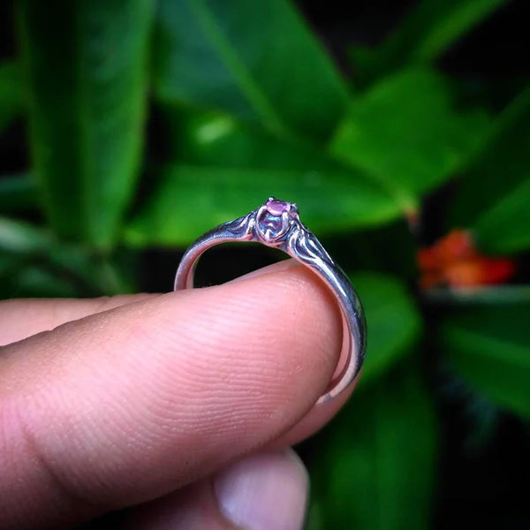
Question: Please check if the ring @ (306,252)'s width goes beyond 0.7 cm.
Answer: yes

Question: How far do you reckon the gemstone setting @ (275,219) is from the ring @ (306,252)?
Answer: 0.4 cm

